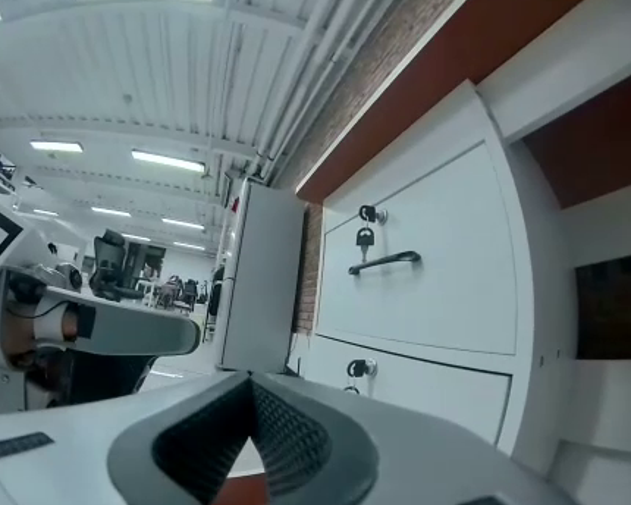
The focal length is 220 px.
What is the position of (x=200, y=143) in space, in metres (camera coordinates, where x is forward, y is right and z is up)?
(2.847, -1.641, 1.695)

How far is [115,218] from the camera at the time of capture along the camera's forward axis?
3989 millimetres

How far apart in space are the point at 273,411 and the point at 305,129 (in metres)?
2.886

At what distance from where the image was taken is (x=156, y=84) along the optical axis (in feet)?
6.267

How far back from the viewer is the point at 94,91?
5.424 ft

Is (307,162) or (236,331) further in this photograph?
(307,162)

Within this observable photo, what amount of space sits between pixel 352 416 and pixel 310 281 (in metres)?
1.643

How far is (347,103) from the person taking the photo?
166.8 centimetres

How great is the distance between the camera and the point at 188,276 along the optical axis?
4.209m

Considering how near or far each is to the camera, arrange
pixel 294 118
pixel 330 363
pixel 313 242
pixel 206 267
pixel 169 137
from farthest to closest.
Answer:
1. pixel 206 267
2. pixel 169 137
3. pixel 294 118
4. pixel 313 242
5. pixel 330 363

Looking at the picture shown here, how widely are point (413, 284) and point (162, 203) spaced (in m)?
5.165

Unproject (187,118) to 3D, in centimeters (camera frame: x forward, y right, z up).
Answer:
(253.2, -170.1, 197.1)

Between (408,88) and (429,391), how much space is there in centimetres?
30.0

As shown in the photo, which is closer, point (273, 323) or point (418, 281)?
point (418, 281)

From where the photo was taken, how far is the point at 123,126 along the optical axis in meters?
2.303

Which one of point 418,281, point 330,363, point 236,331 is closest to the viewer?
point 418,281

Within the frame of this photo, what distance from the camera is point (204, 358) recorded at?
153.6 cm

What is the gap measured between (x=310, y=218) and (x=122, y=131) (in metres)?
3.180

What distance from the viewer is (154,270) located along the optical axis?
4168mm

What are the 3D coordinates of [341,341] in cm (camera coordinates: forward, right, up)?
(32.0, 4.2, -13.0)

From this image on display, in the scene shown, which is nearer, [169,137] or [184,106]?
[184,106]

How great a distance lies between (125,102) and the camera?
1.994 meters

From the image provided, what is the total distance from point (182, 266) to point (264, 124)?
3.343 meters
